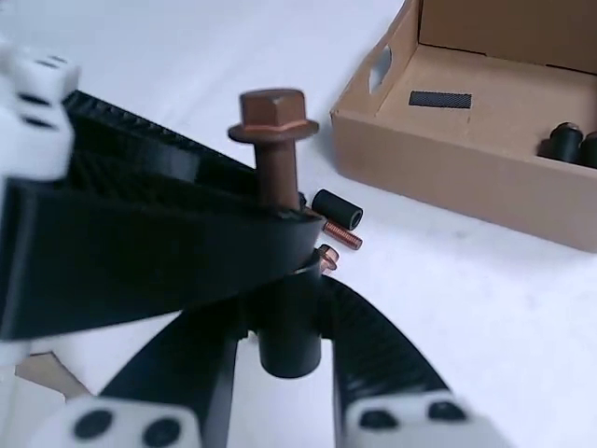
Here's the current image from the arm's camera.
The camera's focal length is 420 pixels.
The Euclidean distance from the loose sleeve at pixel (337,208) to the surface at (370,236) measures 3 centimetres.
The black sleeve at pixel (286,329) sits 12 centimetres from the camera.
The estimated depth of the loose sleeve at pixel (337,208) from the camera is 30 centimetres.
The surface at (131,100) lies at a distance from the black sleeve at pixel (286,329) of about 40 centimetres.
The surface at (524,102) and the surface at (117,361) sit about 37 centimetres from each other.
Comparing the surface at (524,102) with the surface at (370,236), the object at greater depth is the surface at (524,102).
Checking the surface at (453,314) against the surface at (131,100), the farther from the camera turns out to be the surface at (131,100).
